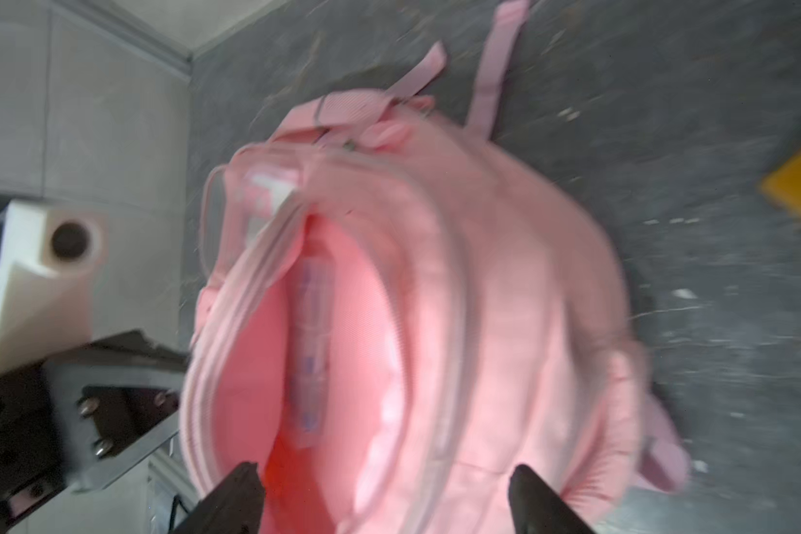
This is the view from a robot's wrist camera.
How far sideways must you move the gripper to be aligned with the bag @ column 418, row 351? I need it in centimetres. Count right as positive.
1.8

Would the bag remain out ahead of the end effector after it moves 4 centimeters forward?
yes

